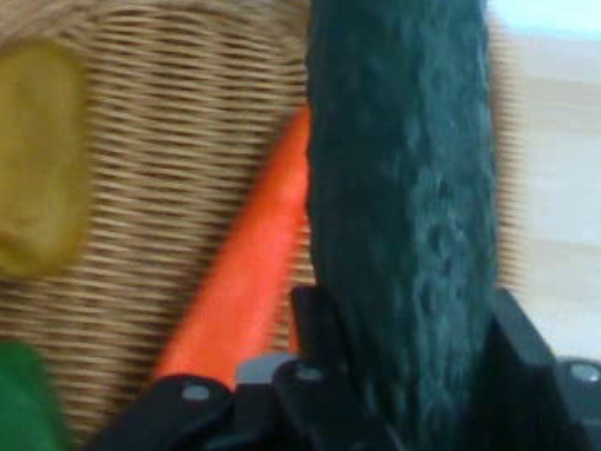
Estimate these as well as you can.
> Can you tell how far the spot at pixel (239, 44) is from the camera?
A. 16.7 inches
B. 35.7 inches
A. 16.7 inches
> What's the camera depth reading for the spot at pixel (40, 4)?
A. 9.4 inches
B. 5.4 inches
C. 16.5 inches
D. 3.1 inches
C. 16.5 inches
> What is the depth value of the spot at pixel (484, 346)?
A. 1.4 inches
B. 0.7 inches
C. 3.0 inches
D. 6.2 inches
D. 6.2 inches
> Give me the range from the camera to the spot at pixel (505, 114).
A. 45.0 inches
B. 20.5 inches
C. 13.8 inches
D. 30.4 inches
C. 13.8 inches
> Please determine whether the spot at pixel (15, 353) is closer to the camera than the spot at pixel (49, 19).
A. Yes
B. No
A. Yes
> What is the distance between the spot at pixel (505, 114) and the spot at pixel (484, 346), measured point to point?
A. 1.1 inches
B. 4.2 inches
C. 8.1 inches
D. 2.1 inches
C. 8.1 inches
